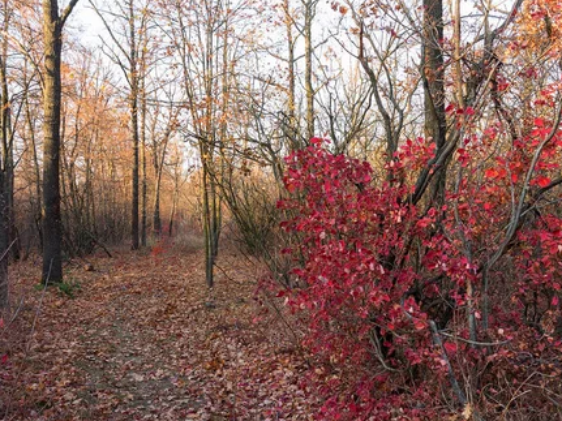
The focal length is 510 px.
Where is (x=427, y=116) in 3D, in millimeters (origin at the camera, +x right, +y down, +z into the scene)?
(1867, -1195, 6670)

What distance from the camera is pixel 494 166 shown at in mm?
4925

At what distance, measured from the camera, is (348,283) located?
188 inches

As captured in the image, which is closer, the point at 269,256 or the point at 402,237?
the point at 402,237

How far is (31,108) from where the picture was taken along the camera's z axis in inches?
771

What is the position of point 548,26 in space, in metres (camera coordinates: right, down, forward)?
(2.35, -1.61, 4.66)

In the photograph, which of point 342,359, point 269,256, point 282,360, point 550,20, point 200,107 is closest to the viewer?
point 550,20

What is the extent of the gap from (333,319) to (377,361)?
656mm

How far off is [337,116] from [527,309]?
13.7 feet

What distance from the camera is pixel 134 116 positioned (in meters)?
18.3

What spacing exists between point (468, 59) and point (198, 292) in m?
8.55

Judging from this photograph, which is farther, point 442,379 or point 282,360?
point 282,360

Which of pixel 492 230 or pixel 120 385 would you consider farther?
pixel 120 385

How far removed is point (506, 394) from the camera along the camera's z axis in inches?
180

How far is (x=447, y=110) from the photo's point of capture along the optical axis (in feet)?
15.7

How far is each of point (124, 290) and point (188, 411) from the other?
6.73 m

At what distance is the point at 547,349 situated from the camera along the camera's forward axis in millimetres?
4835

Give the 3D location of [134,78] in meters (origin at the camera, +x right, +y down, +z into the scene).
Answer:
(-4.94, -4.44, 17.30)

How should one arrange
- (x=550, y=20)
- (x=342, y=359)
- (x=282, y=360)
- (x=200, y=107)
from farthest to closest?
(x=200, y=107) → (x=282, y=360) → (x=342, y=359) → (x=550, y=20)

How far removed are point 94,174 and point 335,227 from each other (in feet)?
70.5

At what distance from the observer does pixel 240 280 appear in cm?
1255

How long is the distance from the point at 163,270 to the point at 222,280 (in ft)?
10.4

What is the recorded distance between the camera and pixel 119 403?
5.87 m
